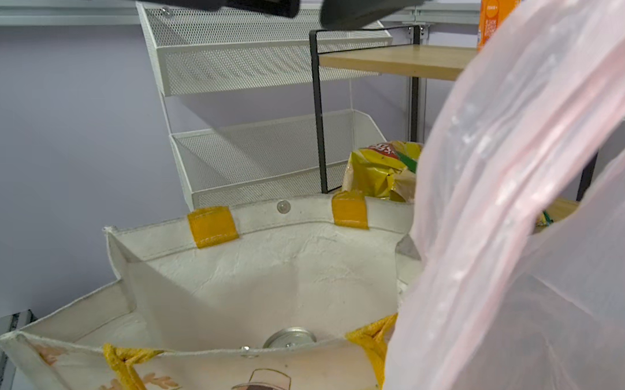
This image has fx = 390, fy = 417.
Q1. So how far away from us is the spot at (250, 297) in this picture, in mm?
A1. 431 millimeters or so.

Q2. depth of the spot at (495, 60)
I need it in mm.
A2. It's roughly 74 millimeters from the lens.

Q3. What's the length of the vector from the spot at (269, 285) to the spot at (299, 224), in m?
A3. Best guess: 0.07 meters.

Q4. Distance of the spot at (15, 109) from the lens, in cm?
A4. Maybe 62 centimeters.

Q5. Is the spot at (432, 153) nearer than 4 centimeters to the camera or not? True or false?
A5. False

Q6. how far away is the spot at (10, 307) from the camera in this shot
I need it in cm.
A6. 70 centimeters.

